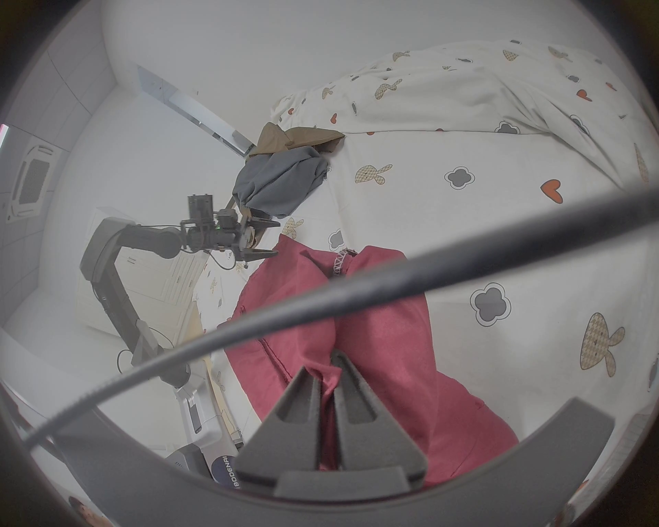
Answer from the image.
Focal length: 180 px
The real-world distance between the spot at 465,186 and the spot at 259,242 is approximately 55.6cm.
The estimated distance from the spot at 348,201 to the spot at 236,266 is 46.8cm.
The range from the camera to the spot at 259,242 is 56.1cm.
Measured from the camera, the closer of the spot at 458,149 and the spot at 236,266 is the spot at 458,149.
